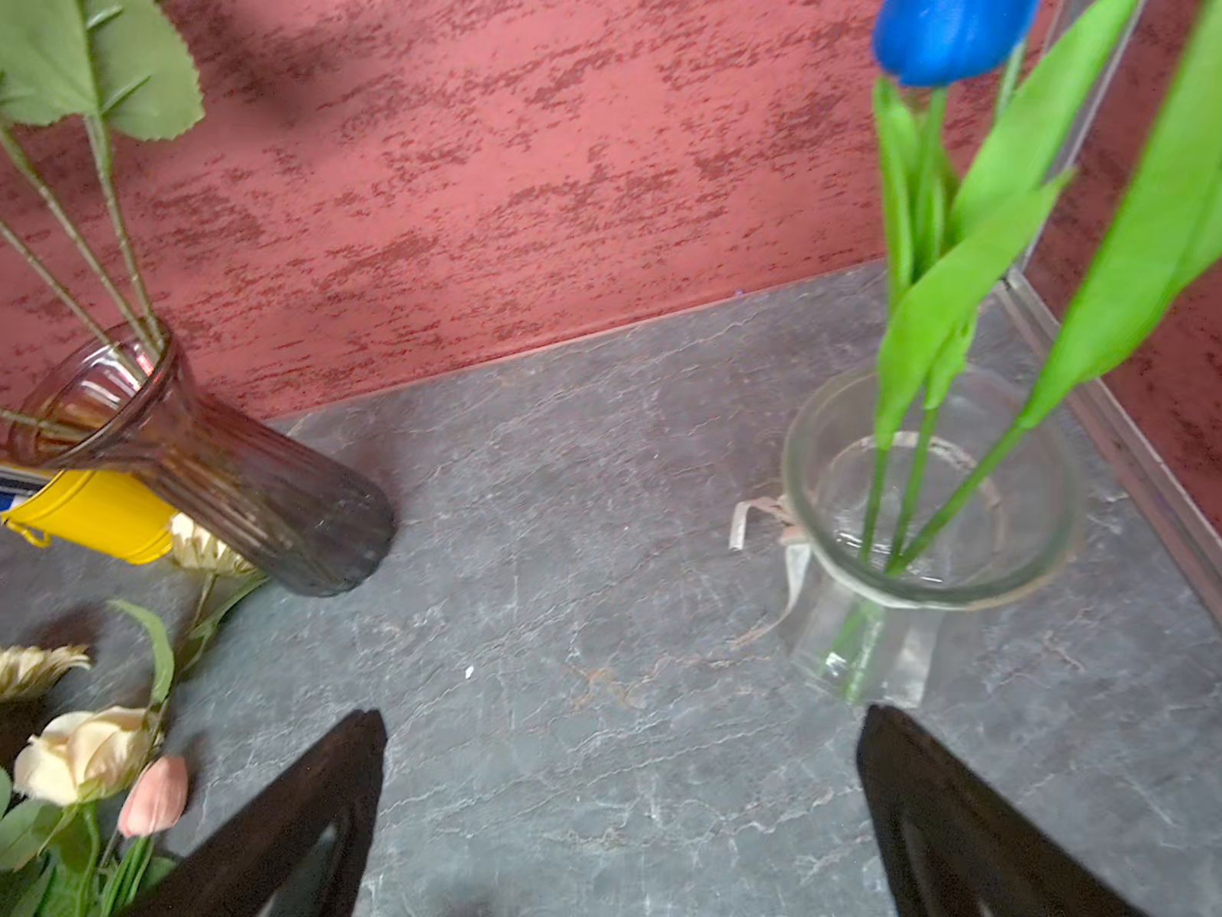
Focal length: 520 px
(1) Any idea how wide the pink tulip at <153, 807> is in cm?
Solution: around 3.6 cm
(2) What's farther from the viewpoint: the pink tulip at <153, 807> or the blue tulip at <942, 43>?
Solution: the pink tulip
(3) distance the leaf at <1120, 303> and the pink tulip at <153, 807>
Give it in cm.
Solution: around 56.8 cm
